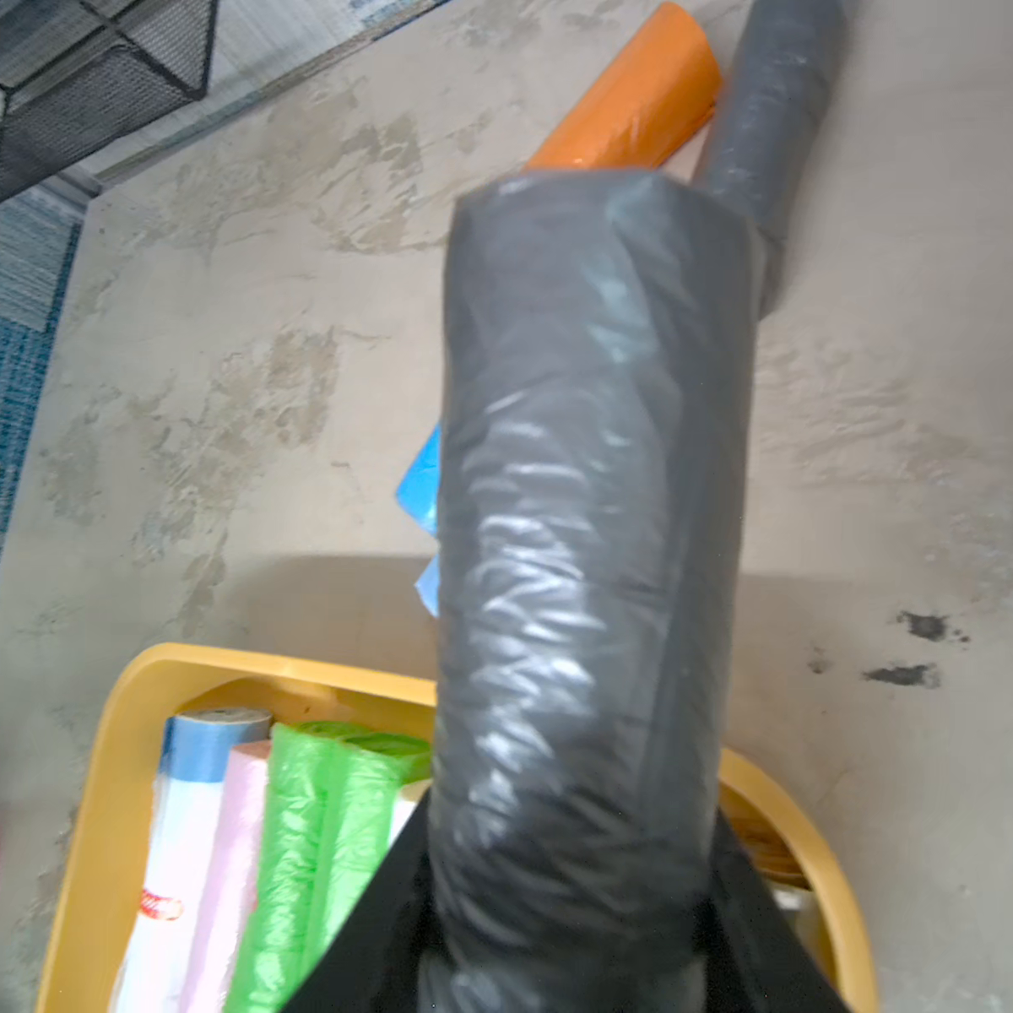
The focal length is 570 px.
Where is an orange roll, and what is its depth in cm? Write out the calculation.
Position in the image: (641, 111)
Edges: (596, 81), (677, 149)
Size in pixels = sqrt((677 - 596)^2 + (149 - 81)^2) = 106 px
Actual size ≈ 4.9 cm
Distance from the camera = focal length * actual size / size in pixels = 570 * 4.9 / 106 = 26.3 cm
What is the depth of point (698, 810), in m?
0.075
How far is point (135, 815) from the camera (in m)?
0.303
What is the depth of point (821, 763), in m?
0.211
